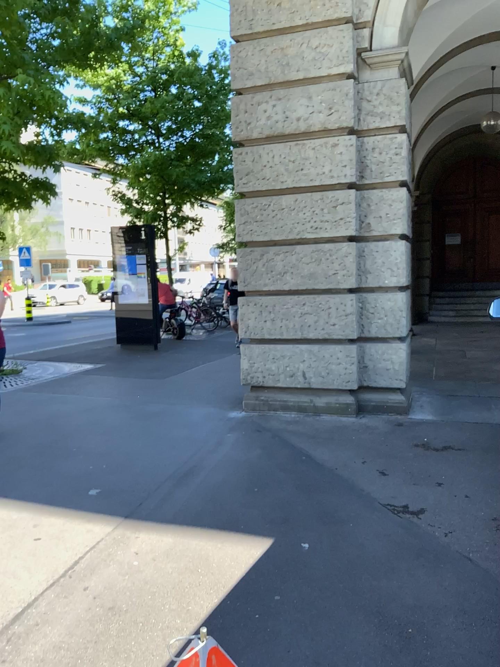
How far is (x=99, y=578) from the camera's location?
2666 millimetres

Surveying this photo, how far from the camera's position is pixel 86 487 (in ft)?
12.7

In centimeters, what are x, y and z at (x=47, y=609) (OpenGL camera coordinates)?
(-88, -119, -240)

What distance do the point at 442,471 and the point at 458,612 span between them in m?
1.74

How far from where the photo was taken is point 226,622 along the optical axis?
233 centimetres

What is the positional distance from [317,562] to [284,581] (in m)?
0.25

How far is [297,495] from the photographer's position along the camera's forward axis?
3695mm

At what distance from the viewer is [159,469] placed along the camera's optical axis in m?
4.21

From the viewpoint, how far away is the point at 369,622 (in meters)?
2.33

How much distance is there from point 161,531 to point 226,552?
46cm

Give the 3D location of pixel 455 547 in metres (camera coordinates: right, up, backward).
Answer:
(1.09, -1.15, -2.97)

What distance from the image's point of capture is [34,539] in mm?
3092

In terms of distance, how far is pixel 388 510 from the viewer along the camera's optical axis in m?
3.44

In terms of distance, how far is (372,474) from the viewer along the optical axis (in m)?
4.06

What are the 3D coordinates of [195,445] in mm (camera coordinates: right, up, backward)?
(-476, -974, -4770)
